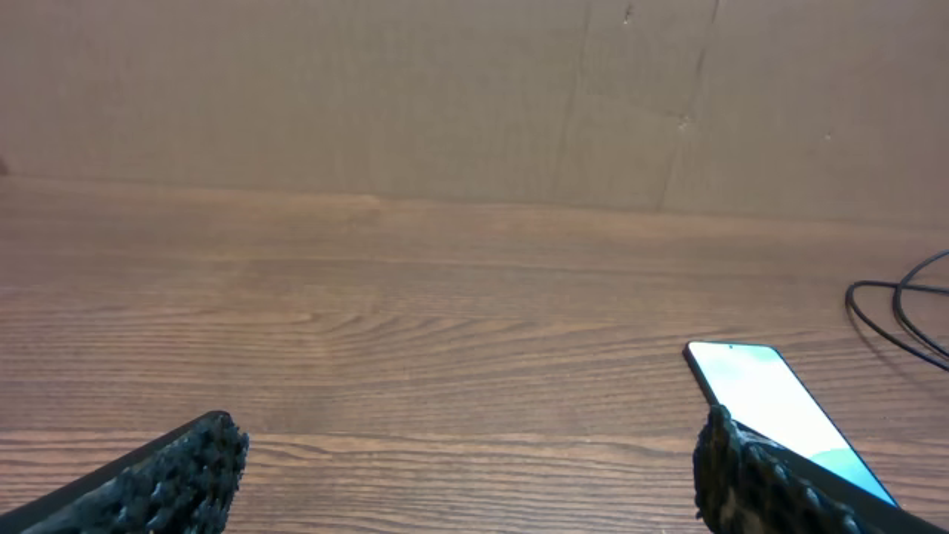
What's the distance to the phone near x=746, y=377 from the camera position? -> I'd say 0.358 m.
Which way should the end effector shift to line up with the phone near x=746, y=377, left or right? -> Going by the photo, right.
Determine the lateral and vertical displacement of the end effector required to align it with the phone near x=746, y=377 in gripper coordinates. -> The gripper should go 0.203 m right and 0.159 m down.
